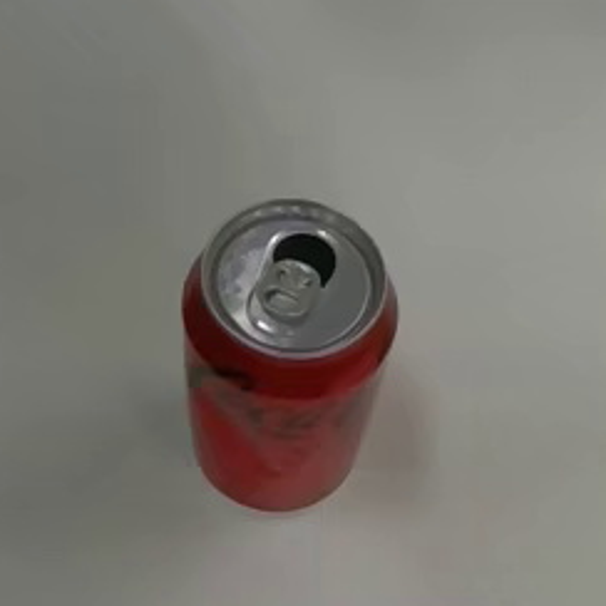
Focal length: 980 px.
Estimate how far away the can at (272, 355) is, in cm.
29.4
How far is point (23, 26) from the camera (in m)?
0.465
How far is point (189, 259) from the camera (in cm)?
42.2
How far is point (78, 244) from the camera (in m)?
0.415
